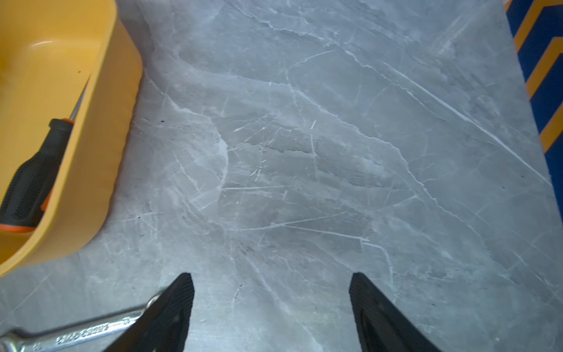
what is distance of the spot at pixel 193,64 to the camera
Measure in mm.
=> The range from the camera to the spot at pixel 193,64 is 241 mm.
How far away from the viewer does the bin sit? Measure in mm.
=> The bin is at a depth of 170 mm.
